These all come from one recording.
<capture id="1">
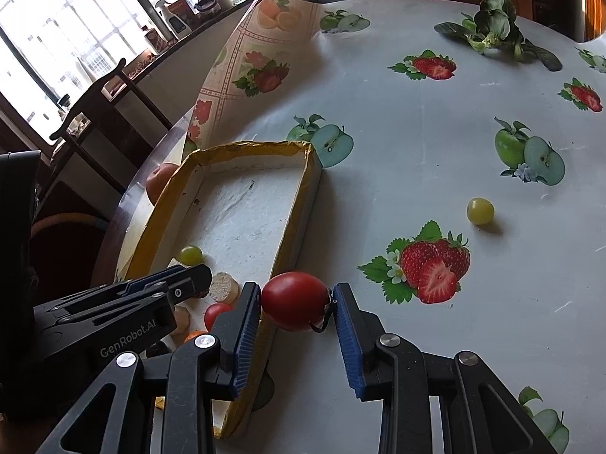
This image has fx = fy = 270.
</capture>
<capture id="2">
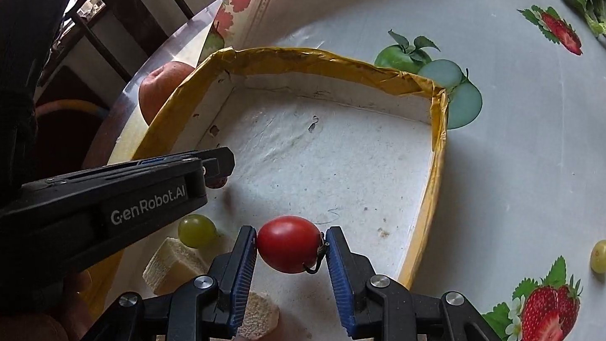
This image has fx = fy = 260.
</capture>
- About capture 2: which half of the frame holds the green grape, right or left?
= left
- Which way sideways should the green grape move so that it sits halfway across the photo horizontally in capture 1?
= left
